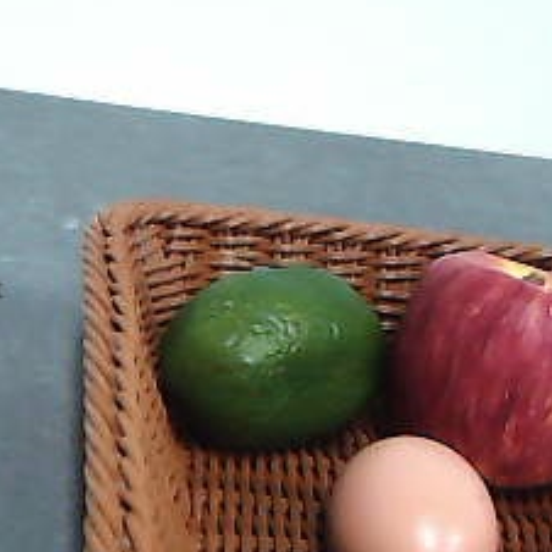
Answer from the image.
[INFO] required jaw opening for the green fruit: 7.2 cm
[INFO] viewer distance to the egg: 28.8 cm
